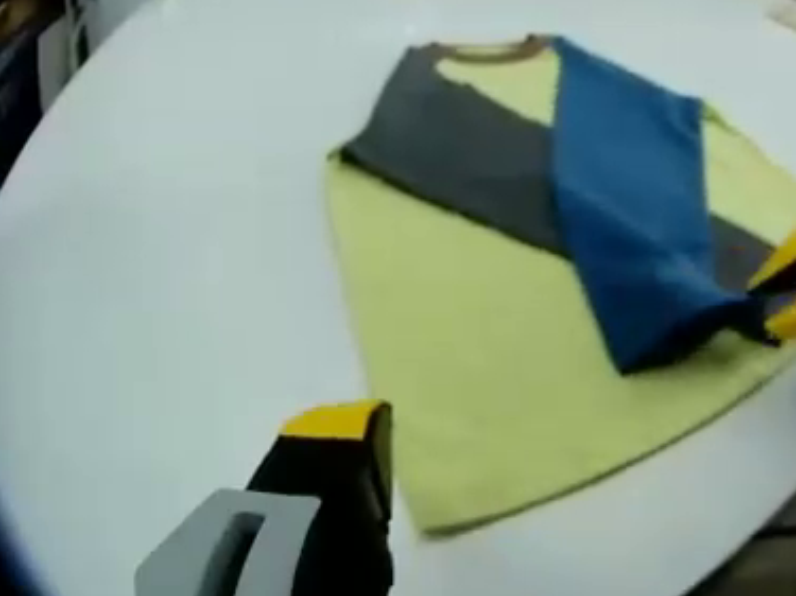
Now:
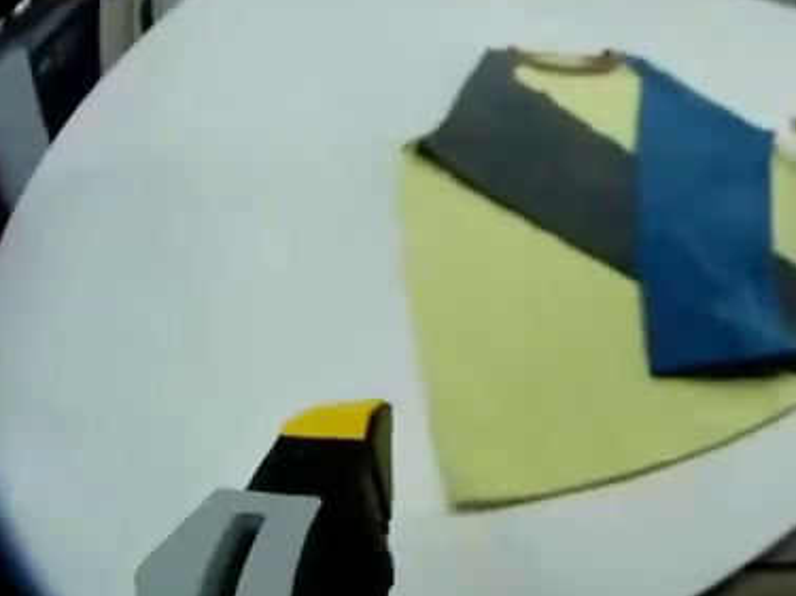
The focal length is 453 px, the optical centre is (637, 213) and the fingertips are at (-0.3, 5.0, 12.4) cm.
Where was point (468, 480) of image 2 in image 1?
[434, 503]
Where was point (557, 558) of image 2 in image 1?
[537, 574]
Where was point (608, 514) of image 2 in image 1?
[583, 520]
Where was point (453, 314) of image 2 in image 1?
[396, 325]
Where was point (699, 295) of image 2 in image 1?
[645, 279]
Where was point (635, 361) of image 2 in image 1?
[591, 351]
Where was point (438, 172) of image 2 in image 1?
[366, 178]
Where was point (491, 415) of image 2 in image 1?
[448, 430]
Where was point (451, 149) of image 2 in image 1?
[376, 152]
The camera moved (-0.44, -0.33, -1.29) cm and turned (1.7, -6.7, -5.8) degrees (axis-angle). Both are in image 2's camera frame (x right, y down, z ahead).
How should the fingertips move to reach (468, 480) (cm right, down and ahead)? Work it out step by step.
In image 1: (434, 503)
Lens distortion: too large to triangulate
Depth by eye: about 15.4 cm
Right of the camera: about -7.0 cm
Down from the camera: about 11.0 cm
From the fingertips = (right, down, depth) - fingertips = (-7.0, 11.0, 15.4) - (-0.3, 5.0, 12.4) = (-6.7, 6.0, 3.0) cm
Between the fingers? no
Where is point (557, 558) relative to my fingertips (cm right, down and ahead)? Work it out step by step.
In image 1: (537, 574)
Lens distortion: too large to triangulate
Depth by eye: about 13.9 cm
Right of the camera: about -3.2 cm
Down from the camera: about 13.7 cm
From the fingertips = (right, down, depth) - fingertips = (-3.2, 13.7, 13.9) - (-0.3, 5.0, 12.4) = (-2.9, 8.7, 1.5) cm
Between the fingers? no
